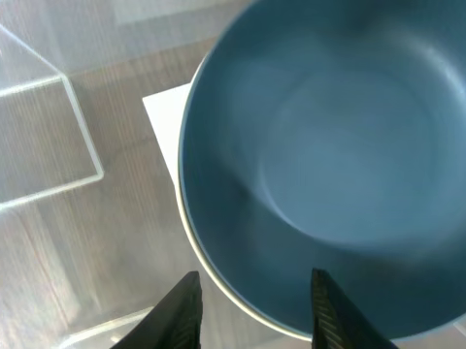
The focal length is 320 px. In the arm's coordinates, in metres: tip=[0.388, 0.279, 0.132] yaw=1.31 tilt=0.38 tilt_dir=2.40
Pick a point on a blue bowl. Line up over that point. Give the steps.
Blue bowl: at (371, 136)
Where the gripper would land: (220, 220)
Error right in the picture ≈ 0.105 m
Error up in the picture ≈ 0.050 m
Picture right, in the arm's axes = (cos(yaw), sin(yaw)) = (cos(1.31), sin(1.31)) = (0.258, 0.966)
Picture up, in the arm's axes = (-sin(yaw), cos(yaw)) = (-0.966, 0.258)
Move = error right × picture right + error up × picture up = 0.105 × (0.258, 0.966) + 0.050 × (-0.966, 0.258) = (-0.021, 0.114) m
Target = tip + move = (0.388, 0.279) + (-0.021, 0.114) = (0.367, 0.393) m
Distance to move = √((-0.021)² + 0.114²) = 0.116 m
Already lined up (within 0.02 m)? 0.116 ≥ 0.02, so no
